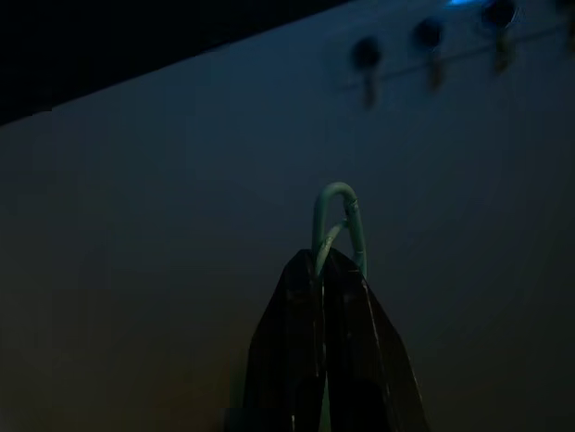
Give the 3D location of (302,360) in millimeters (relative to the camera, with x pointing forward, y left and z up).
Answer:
(71, -3, -28)

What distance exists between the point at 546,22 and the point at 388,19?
125mm

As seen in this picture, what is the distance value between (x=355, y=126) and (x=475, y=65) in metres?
0.112

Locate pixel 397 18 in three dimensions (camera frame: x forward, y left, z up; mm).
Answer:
(315, -95, 170)

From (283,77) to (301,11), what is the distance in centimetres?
5.8

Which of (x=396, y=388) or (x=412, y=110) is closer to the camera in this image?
(x=396, y=388)

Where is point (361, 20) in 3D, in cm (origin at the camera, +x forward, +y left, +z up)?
(32.1, -6.5, 17.1)

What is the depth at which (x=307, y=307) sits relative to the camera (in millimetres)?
81

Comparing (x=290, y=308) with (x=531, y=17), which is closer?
(x=290, y=308)

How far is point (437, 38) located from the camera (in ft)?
1.026

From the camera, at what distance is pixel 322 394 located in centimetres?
7.6

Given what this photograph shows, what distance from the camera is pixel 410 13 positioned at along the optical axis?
31.2cm

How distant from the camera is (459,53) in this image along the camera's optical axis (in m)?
0.312

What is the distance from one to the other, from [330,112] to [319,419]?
1.005 ft

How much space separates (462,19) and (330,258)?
1.000 feet

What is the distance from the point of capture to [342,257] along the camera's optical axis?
0.316 feet

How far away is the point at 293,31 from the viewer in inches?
13.19

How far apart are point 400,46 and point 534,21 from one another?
0.106 meters

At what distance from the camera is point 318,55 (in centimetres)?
33.5

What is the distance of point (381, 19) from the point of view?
1.043 ft

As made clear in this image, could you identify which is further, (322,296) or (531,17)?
(531,17)
